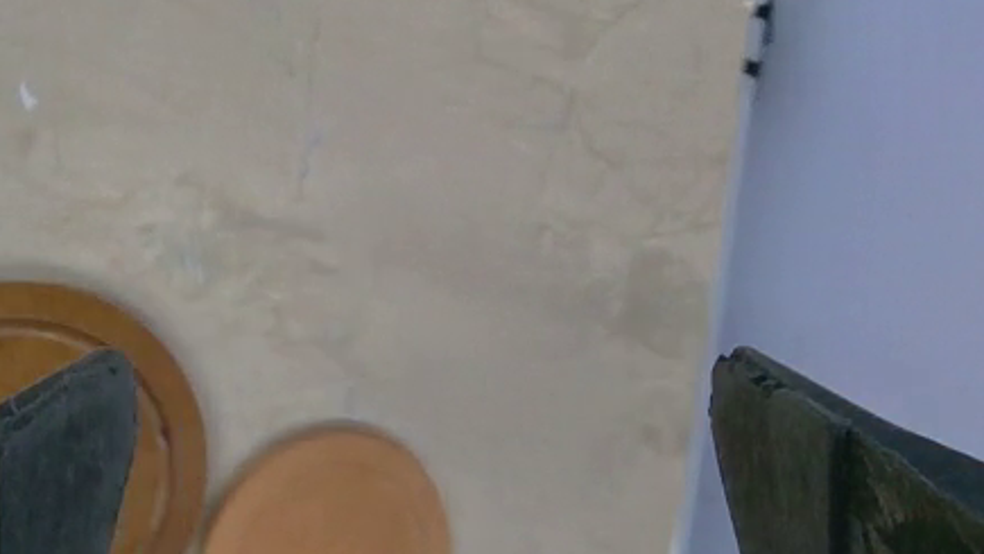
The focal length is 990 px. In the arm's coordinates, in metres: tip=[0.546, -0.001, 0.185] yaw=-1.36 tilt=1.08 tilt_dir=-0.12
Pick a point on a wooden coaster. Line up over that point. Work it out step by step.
Wooden coaster: pixel (324, 550)
Spot straight below the gripper: (130, 358)
Offset right in the image ≈ 0.063 m
Offset up in the image ≈ -0.063 m
Image right, in the arm's axes = (cos(yaw), sin(yaw)) = (cos(-1.36), sin(-1.36)) = (0.209, -0.978)
Image up, in the arm's axes = (-sin(yaw), cos(yaw)) = (0.978, 0.209)
Move = offset right × image right + offset up × image up = 0.063 × (0.209, -0.978) + (-0.063) × (0.978, 0.209) = (-0.048, -0.075) m
New position = tip + move = (0.546, -0.001) + (-0.048, -0.075) = (0.498, -0.076) m
Length of the move = √((-0.048)² + (-0.075)²) = 0.089 m
Lined up before moving (within 0.02 m)? 0.089 ≥ 0.02, so no
